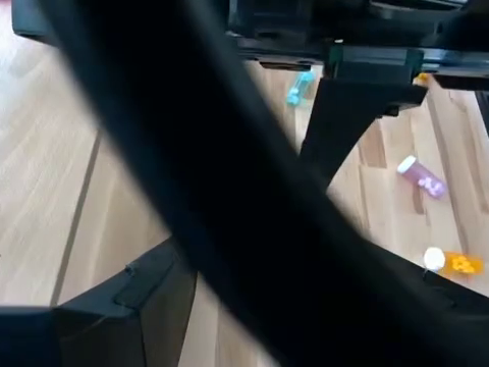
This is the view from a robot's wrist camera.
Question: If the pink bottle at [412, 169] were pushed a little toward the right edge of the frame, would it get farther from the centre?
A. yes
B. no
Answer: A.

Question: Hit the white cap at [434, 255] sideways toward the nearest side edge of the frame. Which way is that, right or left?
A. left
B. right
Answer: B.

